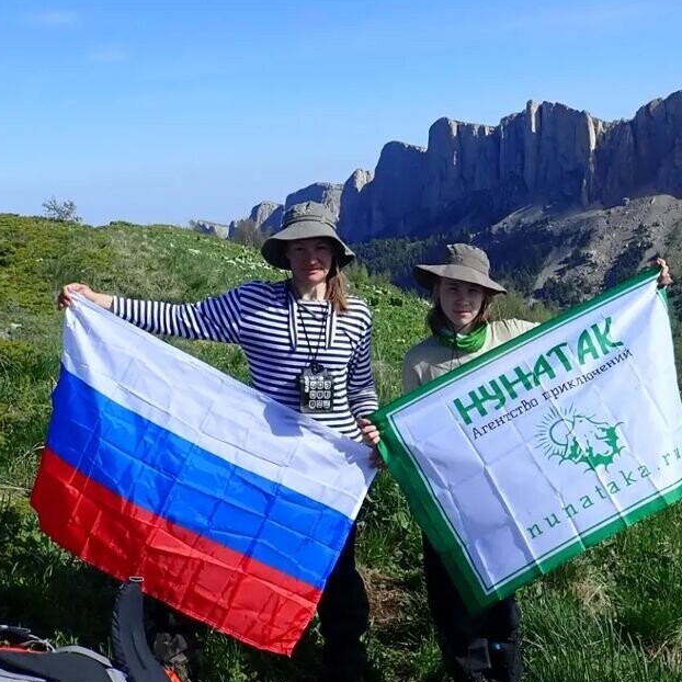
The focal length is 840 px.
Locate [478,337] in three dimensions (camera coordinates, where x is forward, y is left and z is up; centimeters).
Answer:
(505, -84, 2)

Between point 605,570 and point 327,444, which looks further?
point 605,570

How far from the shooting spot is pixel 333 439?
5075 mm

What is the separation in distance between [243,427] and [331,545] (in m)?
0.88

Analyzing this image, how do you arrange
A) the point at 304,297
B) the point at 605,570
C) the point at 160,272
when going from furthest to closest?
1. the point at 160,272
2. the point at 605,570
3. the point at 304,297

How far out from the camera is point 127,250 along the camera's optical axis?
65.5ft

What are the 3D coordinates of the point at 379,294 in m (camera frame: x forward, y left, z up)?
(24.37, -1.15, 1.36)

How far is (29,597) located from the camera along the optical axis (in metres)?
5.58

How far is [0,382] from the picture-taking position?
27.2 feet

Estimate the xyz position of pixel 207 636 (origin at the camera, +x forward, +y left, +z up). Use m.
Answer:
(5.40, 0.82, -1.84)

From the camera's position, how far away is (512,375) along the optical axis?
198 inches

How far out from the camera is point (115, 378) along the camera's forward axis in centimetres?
539

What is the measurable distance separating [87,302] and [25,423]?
2.65m

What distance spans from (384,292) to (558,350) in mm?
20571

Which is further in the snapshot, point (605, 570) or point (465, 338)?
point (605, 570)

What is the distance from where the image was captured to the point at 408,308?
23.6 metres

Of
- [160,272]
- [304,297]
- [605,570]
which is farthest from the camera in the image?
[160,272]

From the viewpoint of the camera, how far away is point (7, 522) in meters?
6.19

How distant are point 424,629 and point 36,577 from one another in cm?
265

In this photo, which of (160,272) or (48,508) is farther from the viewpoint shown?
(160,272)

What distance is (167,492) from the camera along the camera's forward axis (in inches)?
204

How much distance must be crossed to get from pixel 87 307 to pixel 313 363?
1544 mm

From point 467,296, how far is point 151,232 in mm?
24304
